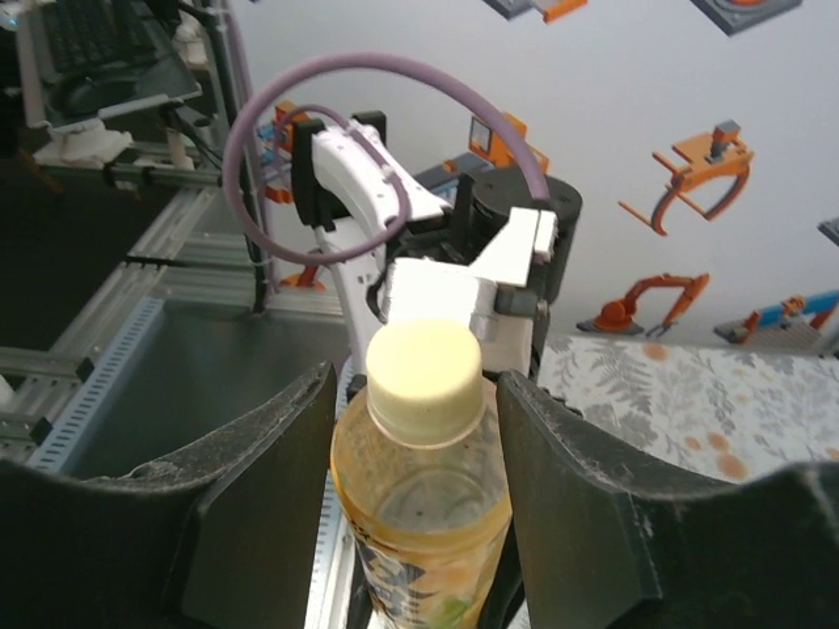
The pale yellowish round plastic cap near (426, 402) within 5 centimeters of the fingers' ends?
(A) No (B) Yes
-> (B)
